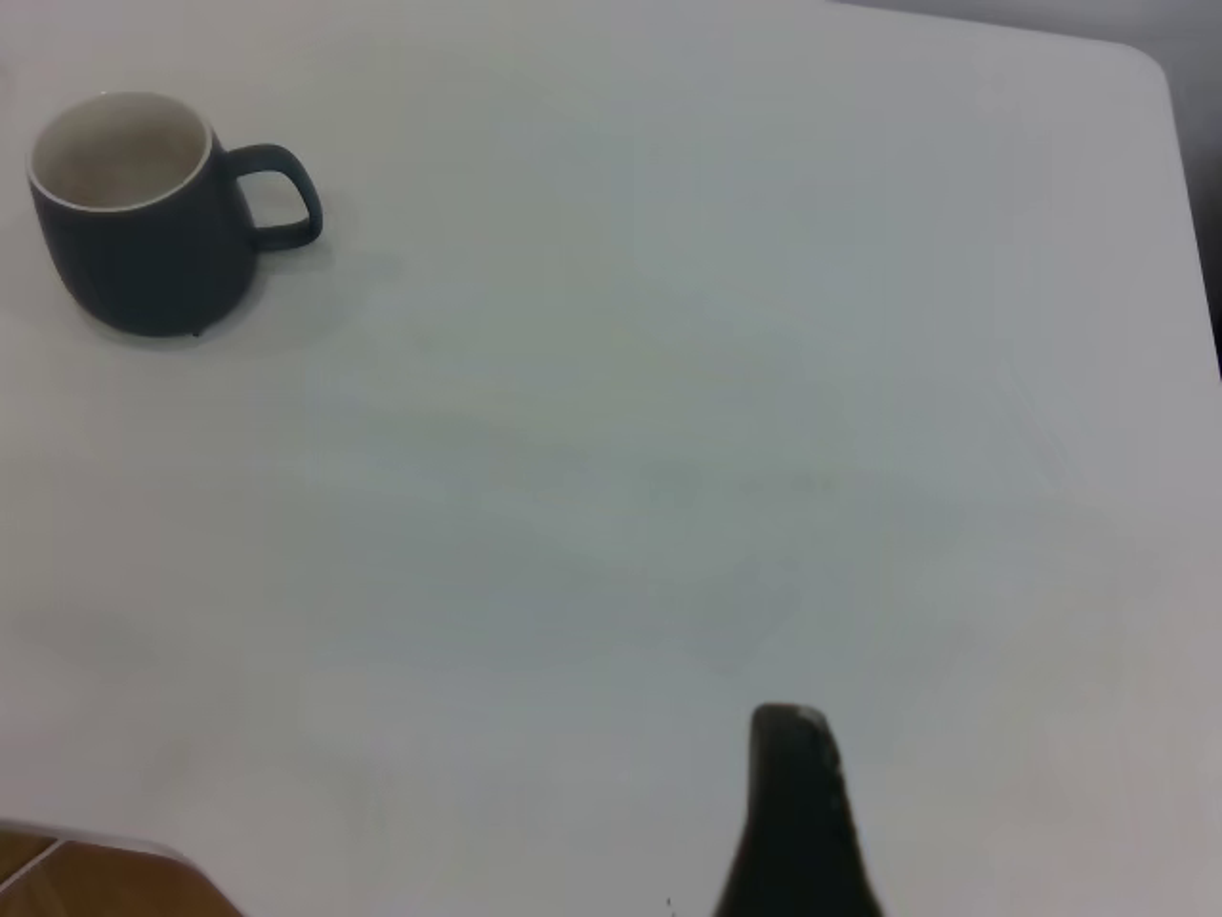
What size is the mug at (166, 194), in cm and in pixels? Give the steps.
True size ≈ 9.9 cm
Opposite edges: (63, 282), (222, 147)
Apparent size = √((222 − 63)² + (282 − 147)²) = 209 px
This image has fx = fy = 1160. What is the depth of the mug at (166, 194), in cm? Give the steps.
Distance = focal length × true size ÷ apparent size = 1160 × 9.9 ÷ 209 = 54.9 cm
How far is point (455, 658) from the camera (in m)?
0.485
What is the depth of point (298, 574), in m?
0.502
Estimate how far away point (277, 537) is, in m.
0.511
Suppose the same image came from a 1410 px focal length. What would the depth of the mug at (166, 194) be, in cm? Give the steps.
Distance = focal length × true size ÷ apparent size = 1410 × 9.9 ÷ 209 = 66.8 cm
